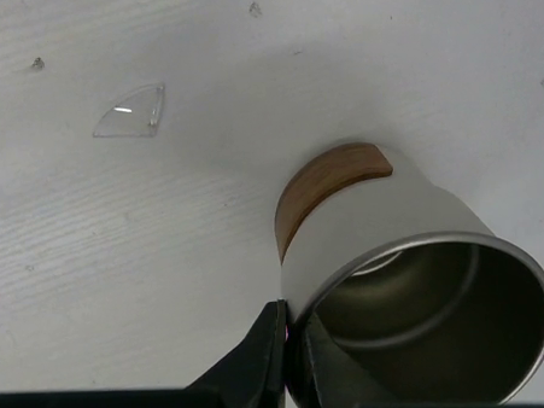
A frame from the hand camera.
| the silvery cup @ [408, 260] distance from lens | 18.8 centimetres |
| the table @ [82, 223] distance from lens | 19.3 centimetres |
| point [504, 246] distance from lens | 12.1 centimetres |
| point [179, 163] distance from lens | 18.6 centimetres |
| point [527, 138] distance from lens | 19.5 centimetres |
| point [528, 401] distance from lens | 3.2 centimetres |
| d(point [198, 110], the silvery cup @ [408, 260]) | 10.0 centimetres |
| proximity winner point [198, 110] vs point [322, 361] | point [322, 361] |
